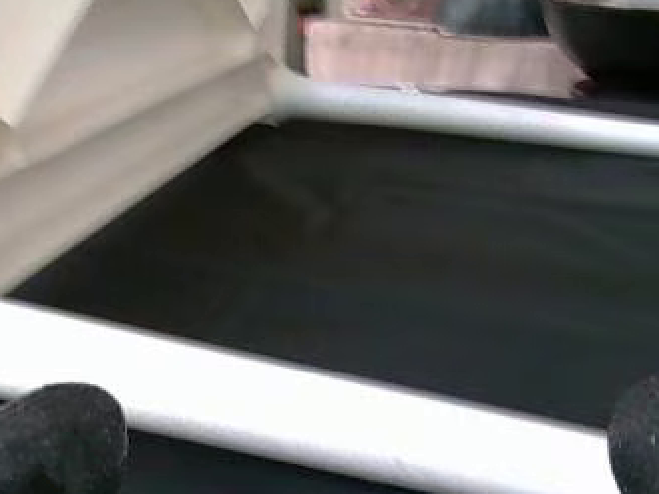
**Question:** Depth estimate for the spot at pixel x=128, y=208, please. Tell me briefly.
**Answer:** Estimated at 497 millimetres.

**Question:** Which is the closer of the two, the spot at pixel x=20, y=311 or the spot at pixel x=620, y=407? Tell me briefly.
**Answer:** The spot at pixel x=620, y=407, I think.

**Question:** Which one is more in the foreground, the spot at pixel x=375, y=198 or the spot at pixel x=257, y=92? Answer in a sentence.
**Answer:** The spot at pixel x=375, y=198 is closer.

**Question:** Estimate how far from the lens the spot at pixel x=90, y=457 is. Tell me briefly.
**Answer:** About 86 millimetres from the camera.

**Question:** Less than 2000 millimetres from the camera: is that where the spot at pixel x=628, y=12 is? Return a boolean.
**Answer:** true

